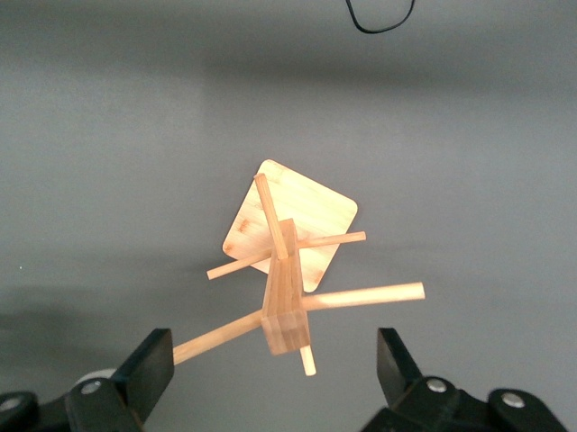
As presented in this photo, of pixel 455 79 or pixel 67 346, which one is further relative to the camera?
pixel 67 346

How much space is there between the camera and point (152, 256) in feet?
1.794

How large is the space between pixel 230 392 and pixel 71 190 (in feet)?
1.354

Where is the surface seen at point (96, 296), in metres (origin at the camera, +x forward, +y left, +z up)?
(0.555, 0.311, -0.127)

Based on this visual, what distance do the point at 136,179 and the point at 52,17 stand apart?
0.256 metres

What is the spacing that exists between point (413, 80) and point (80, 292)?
0.612 meters

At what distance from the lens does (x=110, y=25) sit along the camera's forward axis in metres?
0.500

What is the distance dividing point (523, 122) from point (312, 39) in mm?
342

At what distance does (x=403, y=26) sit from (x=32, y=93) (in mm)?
554

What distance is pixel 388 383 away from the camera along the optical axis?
0.131 metres

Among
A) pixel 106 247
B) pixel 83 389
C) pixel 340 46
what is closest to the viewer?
pixel 83 389

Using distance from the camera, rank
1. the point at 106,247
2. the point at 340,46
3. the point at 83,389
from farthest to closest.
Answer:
1. the point at 106,247
2. the point at 340,46
3. the point at 83,389

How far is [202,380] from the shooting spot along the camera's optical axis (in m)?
0.576

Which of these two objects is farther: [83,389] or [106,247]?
[106,247]

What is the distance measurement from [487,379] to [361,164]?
42.0 centimetres

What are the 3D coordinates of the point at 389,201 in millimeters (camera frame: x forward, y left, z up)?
(538, -151, 25)

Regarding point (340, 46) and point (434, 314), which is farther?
point (434, 314)

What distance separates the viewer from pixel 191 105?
0.517 metres

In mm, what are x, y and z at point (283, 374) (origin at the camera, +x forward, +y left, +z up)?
(575, 12, -261)

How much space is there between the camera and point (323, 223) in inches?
21.01

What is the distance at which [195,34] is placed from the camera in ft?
1.651

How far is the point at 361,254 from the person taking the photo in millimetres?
549

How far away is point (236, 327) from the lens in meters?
0.229
